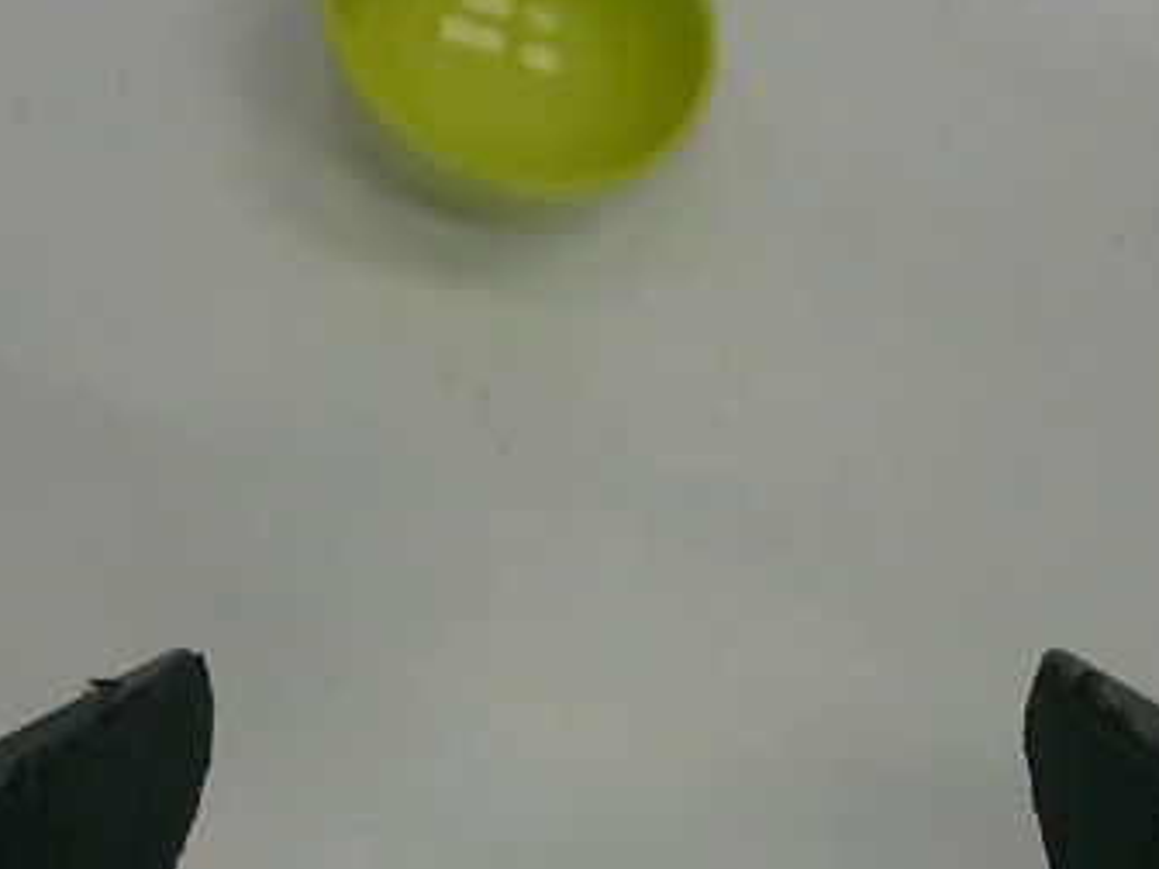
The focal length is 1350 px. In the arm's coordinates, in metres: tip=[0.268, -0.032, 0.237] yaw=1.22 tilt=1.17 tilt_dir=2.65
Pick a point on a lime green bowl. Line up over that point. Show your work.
Lime green bowl: pixel (522, 18)
Going straight down, the gripper lands at: (353, 859)
Error right in the image ≈ 0.028 m
Error up in the image ≈ 0.243 m
Image right, in the arm's axes = (cos(yaw), sin(yaw)) = (cos(1.22), sin(1.22)) = (0.344, 0.939)
Image up, in the arm's axes = (-sin(yaw), cos(yaw)) = (-0.939, 0.344)
Move = error right × image right + error up × image up = 0.028 × (0.344, 0.939) + 0.243 × (-0.939, 0.344) = (-0.219, 0.110) m
Goal = tip + move = (0.268, -0.032) + (-0.219, 0.110) = (0.049, 0.078) m
Distance to move = √((-0.219)² + 0.110²) = 0.245 m
Lined up before moving (within 0.02 m)? 0.245 ≥ 0.02, so no
